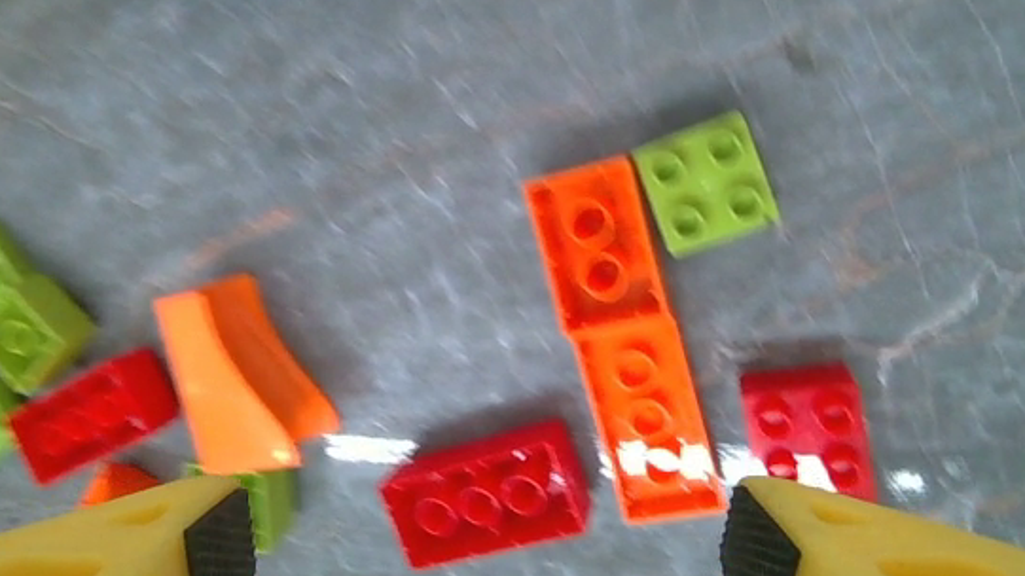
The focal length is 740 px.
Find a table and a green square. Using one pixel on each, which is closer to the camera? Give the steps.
Table: at (438, 48), depth ≈ 24.2 cm
Green square: at (705, 180), depth ≈ 20.6 cm
Comparison: 20.6 < 24.2
Closer to the camera: green square
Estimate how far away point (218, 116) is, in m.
0.268
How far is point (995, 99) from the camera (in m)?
0.200
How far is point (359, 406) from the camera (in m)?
0.270
